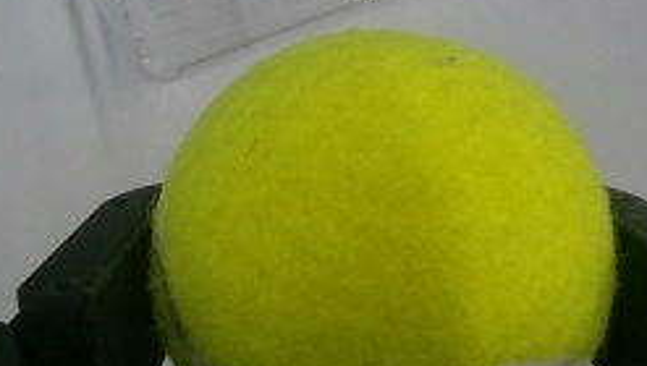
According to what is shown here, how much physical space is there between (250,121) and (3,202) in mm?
203

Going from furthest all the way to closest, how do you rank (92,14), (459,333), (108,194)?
(92,14)
(108,194)
(459,333)

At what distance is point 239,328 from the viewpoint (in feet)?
0.23

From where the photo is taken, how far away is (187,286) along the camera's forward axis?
0.07 metres

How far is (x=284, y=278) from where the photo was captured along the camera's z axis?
0.07 meters

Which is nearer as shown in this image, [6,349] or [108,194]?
[6,349]

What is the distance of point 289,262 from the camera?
0.07 m

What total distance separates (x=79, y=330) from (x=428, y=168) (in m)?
0.05

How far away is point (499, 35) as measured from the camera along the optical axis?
0.25 metres

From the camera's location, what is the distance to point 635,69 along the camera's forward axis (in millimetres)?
238

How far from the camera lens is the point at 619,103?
23.3 cm

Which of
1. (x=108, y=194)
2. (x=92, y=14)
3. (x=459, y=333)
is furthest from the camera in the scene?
(x=92, y=14)

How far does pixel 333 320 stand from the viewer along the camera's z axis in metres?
0.07

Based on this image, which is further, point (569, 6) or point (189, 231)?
point (569, 6)

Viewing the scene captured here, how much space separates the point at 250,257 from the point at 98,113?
0.664ft

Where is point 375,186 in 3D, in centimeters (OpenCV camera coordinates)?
(0.6, 0.1, 7.0)

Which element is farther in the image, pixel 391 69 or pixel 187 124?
pixel 187 124

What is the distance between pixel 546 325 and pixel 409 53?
0.130 ft

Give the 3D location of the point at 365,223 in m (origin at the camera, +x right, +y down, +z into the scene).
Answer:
(0.005, 0.005, 0.069)

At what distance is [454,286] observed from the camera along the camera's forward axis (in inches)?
2.65

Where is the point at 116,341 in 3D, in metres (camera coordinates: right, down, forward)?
(-0.028, 0.021, 0.075)

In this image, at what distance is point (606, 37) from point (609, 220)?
192 mm
